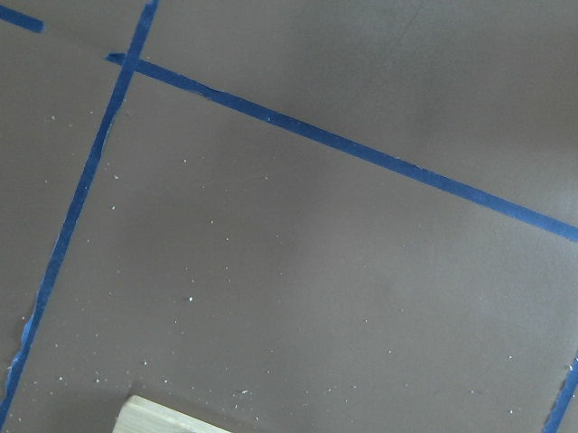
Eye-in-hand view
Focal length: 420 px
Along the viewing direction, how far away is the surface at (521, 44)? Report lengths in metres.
~0.307 m
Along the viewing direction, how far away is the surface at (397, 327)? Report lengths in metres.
~0.319 m
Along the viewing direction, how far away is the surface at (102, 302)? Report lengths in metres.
~0.324 m
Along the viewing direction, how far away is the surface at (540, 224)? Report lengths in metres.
~0.312 m
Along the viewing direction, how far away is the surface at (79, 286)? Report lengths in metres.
~0.324 m
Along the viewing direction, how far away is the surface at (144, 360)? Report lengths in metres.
~0.325 m
